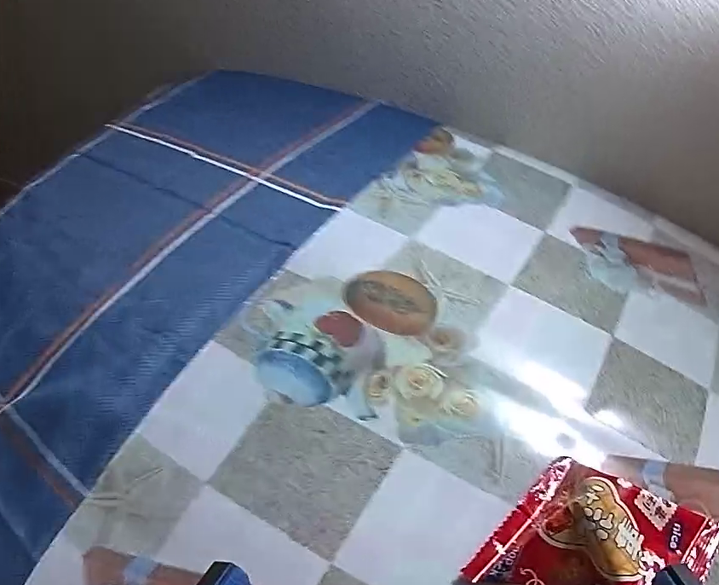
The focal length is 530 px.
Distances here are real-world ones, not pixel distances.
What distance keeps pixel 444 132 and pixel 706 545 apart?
349 mm

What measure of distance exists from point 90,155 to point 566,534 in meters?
0.46

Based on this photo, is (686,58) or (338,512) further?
(686,58)

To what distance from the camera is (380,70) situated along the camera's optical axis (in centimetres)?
43.4

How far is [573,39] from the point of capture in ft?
1.07

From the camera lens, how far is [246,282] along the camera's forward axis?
0.977ft

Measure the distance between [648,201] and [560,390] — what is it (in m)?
0.20

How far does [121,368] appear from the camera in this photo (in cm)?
25.9

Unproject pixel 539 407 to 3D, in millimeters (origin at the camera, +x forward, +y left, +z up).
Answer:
(241, -88, -55)

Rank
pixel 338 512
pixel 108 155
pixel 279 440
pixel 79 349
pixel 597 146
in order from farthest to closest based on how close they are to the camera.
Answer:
pixel 108 155, pixel 597 146, pixel 79 349, pixel 279 440, pixel 338 512

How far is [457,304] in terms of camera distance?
0.939ft

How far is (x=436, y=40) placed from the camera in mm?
387

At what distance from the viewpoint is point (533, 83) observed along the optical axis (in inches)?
14.32

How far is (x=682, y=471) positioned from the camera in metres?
0.21

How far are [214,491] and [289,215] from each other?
0.611ft

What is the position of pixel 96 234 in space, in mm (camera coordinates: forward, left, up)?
(338, 185, 50)

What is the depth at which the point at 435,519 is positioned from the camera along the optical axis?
0.664 ft

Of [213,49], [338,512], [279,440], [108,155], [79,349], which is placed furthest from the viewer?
[213,49]

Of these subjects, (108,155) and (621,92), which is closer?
(621,92)

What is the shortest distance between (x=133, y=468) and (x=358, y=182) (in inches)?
9.27

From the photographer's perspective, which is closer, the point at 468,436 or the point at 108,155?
the point at 468,436

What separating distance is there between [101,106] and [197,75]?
0.839 feet

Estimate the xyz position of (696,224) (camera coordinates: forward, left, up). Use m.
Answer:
(0.342, -0.251, 0.067)
